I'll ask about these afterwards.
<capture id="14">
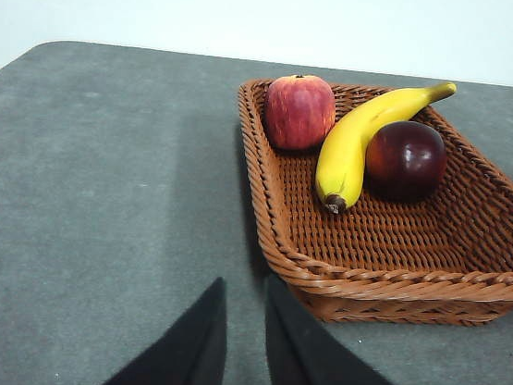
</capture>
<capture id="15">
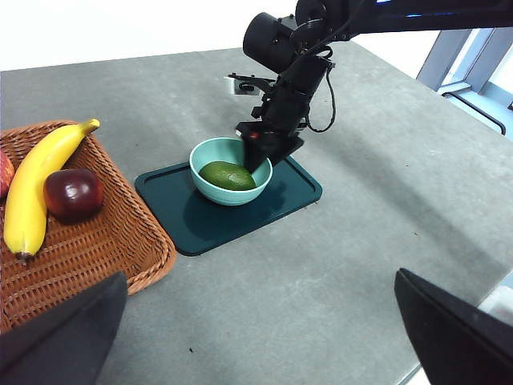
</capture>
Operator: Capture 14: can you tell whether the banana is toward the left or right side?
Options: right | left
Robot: right
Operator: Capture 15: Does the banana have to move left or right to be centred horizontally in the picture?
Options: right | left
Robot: right
